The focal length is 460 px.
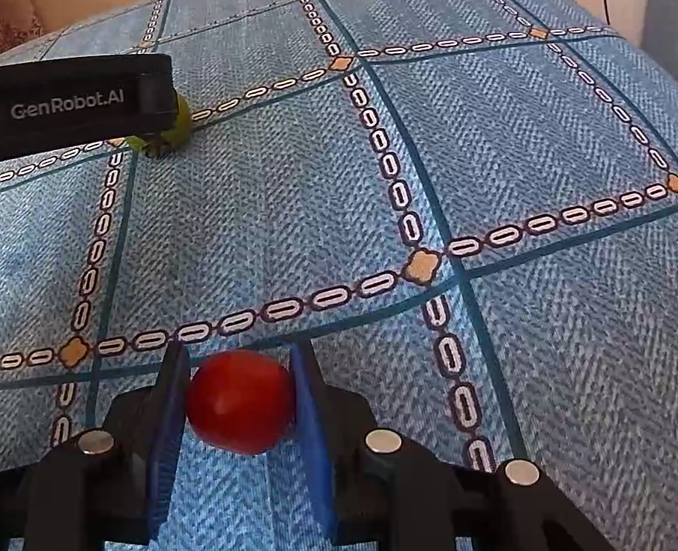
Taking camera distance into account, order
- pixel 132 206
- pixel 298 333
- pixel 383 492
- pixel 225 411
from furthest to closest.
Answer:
pixel 132 206 → pixel 298 333 → pixel 225 411 → pixel 383 492

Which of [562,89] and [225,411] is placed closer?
[225,411]

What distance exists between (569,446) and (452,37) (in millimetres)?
215

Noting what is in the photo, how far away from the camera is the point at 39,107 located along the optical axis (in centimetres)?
7.8

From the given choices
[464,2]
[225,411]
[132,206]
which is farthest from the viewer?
[464,2]

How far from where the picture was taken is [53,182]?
206 millimetres

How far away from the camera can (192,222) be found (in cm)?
17.8

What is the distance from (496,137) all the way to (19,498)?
195 mm

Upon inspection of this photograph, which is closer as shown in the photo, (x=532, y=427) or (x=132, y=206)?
(x=532, y=427)

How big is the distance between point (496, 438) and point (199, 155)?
0.171 meters

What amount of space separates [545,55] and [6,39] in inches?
44.73

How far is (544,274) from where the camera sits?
0.139m

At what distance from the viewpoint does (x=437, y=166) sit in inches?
6.74

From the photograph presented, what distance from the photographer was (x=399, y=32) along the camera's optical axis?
235 mm

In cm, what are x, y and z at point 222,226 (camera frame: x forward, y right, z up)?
(17.4, -4.5, 1.9)

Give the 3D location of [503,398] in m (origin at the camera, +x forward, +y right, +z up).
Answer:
(0.118, 0.046, -0.034)

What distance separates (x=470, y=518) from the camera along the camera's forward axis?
0.073 meters

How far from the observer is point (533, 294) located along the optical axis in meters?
0.135

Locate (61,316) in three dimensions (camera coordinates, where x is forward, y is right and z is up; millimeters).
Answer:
(155, -106, -18)

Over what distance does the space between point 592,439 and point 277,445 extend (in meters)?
0.088

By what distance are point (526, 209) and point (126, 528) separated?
151 millimetres

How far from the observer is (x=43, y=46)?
34.7 cm
